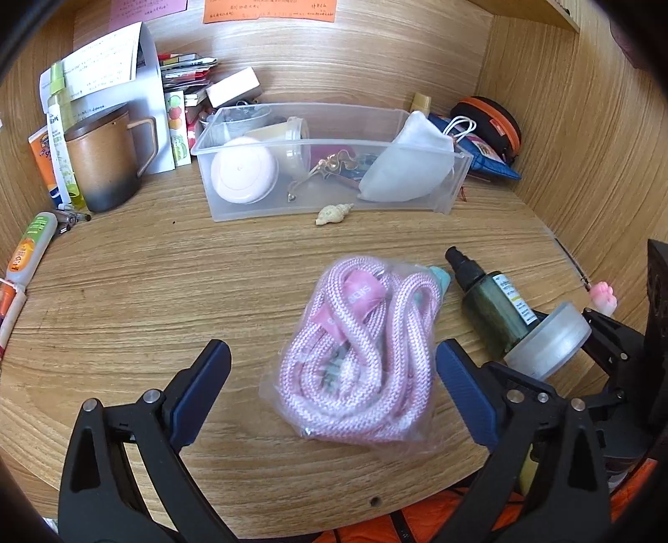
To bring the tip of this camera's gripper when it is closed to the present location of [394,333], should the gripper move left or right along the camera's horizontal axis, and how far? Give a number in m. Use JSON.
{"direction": "right", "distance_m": 0.031}

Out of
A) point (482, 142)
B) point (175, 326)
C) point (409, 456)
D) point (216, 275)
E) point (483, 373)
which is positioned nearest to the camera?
point (483, 373)

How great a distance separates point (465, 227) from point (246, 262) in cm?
23.1

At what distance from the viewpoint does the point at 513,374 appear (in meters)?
0.109

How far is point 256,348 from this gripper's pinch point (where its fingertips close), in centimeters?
5.0

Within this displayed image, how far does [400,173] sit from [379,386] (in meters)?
0.187

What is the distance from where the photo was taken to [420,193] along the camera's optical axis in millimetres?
248

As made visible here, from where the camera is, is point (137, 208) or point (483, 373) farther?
point (137, 208)

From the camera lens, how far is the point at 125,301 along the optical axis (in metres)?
0.146

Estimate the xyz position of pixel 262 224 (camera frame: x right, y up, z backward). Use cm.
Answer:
(-6.4, 4.1, -22.1)

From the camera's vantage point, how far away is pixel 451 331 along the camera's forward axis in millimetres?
168

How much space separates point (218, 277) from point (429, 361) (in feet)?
0.494

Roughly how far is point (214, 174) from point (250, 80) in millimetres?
202

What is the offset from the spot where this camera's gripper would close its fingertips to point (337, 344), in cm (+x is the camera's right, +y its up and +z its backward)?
(0.2, -0.4, 0.0)

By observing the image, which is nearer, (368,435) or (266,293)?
(368,435)

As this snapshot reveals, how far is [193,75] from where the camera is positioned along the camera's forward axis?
20.7cm

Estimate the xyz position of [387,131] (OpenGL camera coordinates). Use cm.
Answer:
(7.8, 20.6, -33.5)

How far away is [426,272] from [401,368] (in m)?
0.064

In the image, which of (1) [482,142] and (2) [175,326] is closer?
(2) [175,326]

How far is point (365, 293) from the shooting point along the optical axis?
14.7 cm

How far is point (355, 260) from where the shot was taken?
0.530 feet

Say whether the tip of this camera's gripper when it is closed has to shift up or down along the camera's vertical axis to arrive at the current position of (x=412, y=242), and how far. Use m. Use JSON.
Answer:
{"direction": "up", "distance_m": 0.060}

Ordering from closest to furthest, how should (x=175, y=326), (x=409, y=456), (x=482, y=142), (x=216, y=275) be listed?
(x=409, y=456), (x=175, y=326), (x=216, y=275), (x=482, y=142)

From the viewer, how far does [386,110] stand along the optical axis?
30.9 cm

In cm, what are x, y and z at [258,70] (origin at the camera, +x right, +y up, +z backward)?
(-12.3, 32.1, -30.8)

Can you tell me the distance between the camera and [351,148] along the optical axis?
7.54 inches

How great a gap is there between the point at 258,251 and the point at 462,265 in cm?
16.0
